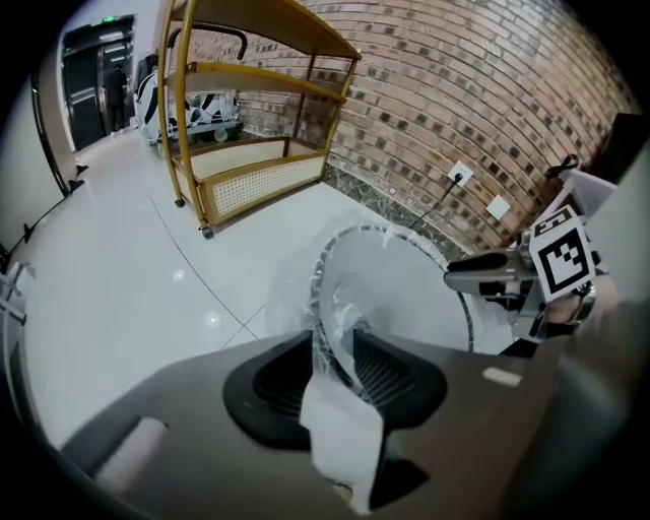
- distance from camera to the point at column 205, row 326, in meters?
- The depth is 0.278 meters.
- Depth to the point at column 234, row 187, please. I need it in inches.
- Looks like 15.2 inches.
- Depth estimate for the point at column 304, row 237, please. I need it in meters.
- Estimated at 0.534 meters.
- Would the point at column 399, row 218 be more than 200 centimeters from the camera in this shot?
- No.
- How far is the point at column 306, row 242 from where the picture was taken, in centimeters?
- Depth: 52.5 centimeters.
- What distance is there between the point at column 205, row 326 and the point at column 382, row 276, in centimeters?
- Around 39.2 centimeters, point to point.
